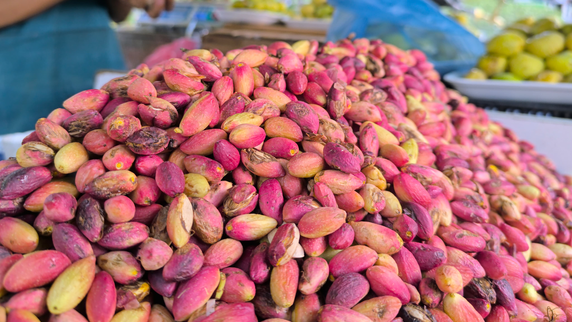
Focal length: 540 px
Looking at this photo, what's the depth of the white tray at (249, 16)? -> roughly 1.79m
